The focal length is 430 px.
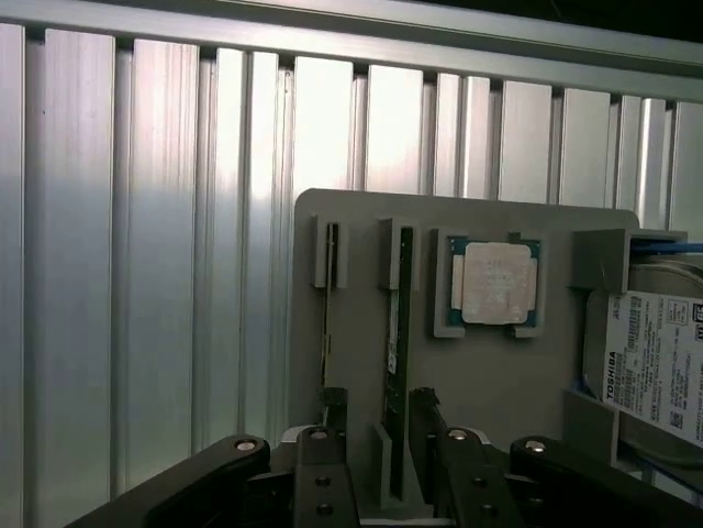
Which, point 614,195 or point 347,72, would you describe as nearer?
point 347,72

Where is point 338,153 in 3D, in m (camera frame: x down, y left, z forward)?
(-0.063, 0.006, 0.234)

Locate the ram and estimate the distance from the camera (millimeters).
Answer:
(395,331), 220 millimeters

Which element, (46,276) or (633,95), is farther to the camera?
(633,95)

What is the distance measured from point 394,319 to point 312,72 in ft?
0.453

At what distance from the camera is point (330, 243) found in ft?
0.669

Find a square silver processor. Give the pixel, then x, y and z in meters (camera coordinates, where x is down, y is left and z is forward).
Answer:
[497,282], at (0.007, -0.078, 0.229)

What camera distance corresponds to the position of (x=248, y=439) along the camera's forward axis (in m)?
0.105

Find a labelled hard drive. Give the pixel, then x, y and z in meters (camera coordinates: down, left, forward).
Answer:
(654, 375), at (0.050, -0.143, 0.201)

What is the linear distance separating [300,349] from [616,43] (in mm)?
262

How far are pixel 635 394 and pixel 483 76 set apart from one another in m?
0.188

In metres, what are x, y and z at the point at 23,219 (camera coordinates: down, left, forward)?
(-0.024, 0.159, 0.208)

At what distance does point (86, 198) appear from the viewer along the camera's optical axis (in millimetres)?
213

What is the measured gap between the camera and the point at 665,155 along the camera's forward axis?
0.274 meters

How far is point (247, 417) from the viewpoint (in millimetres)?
230

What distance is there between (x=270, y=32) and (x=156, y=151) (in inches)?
3.38

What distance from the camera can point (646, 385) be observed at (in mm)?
205

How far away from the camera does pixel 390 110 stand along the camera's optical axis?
0.238 m

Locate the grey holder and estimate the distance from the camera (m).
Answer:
[494,385], 0.245 m

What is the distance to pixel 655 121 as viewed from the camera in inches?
10.56

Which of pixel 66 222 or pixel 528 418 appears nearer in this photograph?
pixel 66 222
